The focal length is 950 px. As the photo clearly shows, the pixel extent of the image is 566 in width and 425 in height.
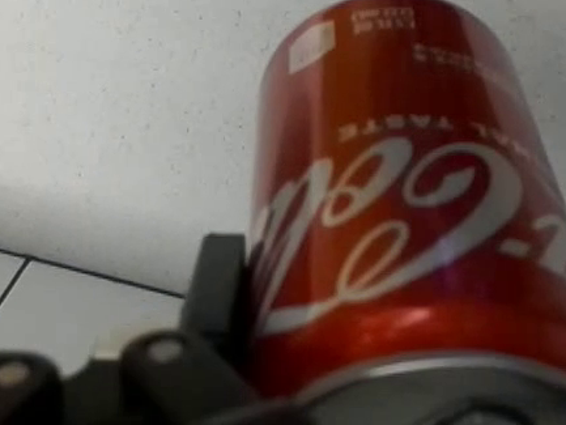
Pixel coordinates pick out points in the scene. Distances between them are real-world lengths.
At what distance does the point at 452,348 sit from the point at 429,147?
0.038m

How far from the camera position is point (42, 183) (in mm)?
813

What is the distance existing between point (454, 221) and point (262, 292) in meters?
0.032

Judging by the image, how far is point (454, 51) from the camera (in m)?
0.175

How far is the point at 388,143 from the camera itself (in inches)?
6.09

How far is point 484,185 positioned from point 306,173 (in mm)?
29

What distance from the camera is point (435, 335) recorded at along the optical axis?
0.128m

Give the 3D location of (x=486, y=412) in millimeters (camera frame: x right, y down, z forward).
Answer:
(27, 26, 129)

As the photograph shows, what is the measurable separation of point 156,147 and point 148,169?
0.075ft

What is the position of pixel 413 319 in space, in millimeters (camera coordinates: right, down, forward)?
(17, 14, 129)

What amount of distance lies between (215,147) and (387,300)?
2.106ft

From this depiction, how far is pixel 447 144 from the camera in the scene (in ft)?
0.504

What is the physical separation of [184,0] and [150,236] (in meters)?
0.220

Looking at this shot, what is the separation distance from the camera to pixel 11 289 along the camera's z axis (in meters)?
0.826

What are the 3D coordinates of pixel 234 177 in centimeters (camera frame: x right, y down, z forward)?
(-4.0, -2.9, 77.9)

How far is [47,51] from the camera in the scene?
744 mm

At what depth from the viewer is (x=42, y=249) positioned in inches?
33.57

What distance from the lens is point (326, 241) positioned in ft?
0.476
